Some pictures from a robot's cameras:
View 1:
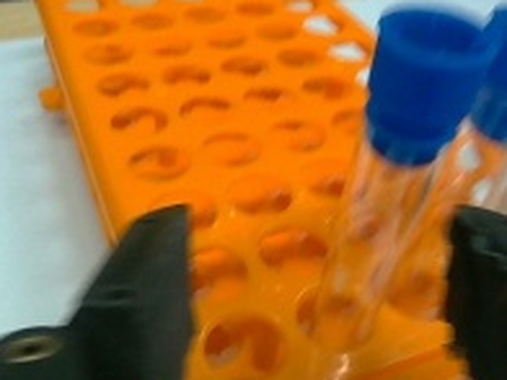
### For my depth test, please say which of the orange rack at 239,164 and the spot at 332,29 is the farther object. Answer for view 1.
spot at 332,29

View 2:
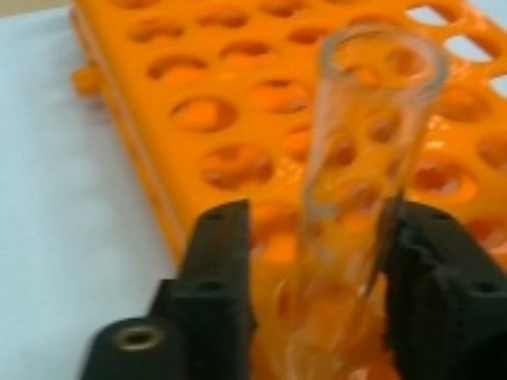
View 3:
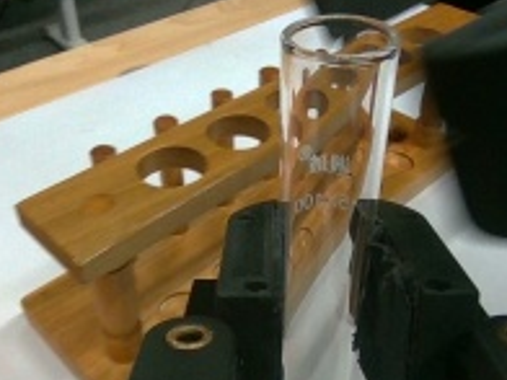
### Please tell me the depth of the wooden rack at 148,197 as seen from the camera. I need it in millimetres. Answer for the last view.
171

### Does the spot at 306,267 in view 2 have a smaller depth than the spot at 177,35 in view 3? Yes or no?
Yes

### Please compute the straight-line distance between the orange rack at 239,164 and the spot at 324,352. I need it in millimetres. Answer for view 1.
70

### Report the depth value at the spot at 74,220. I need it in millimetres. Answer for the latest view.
163

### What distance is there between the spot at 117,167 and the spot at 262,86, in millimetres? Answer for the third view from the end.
64

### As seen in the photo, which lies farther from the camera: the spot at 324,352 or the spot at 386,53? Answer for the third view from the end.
spot at 324,352

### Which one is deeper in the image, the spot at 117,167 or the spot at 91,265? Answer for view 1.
spot at 91,265

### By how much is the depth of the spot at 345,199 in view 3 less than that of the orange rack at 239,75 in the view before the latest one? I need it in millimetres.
88

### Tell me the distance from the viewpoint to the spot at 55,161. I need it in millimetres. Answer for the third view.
327

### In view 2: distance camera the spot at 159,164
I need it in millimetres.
143

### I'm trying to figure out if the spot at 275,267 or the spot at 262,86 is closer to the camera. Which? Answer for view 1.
spot at 275,267

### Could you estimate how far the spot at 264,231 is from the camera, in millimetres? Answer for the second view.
123

